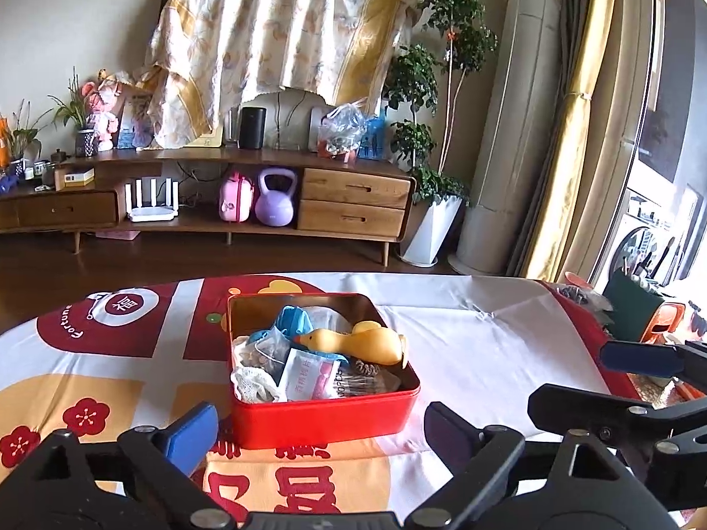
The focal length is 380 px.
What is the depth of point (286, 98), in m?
1.66
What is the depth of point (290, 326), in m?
0.41
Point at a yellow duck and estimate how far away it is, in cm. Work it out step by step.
Pixel: (374, 343)
Edge pixels: (315, 329), (406, 349)
Size in pixels = sqrt((406 - 315)^2 + (349 - 329)^2) = 93 px
Real size ≈ 9.7 cm
Depth = focal length * real size / size in pixels = 380 * 9.7 / 93 = 39.6 cm
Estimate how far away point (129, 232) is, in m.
1.72
